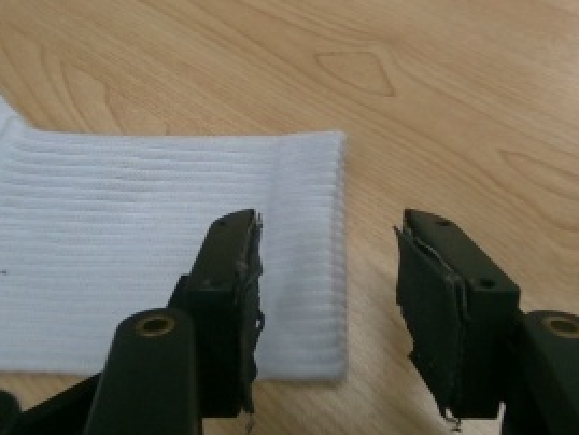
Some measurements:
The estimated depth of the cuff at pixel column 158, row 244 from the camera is 137 mm.
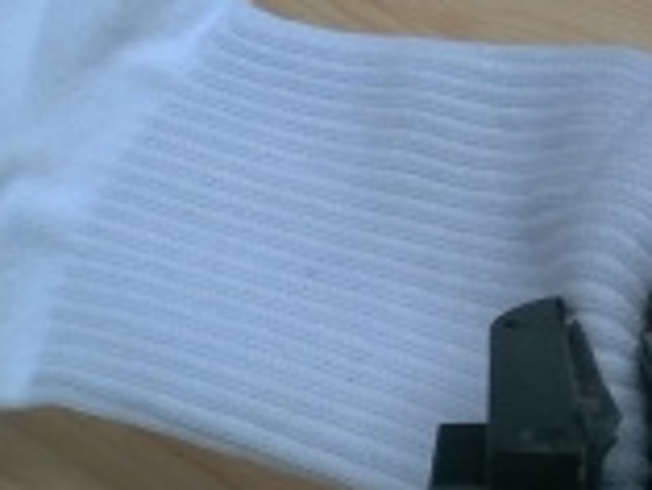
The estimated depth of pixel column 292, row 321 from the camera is 114 mm.
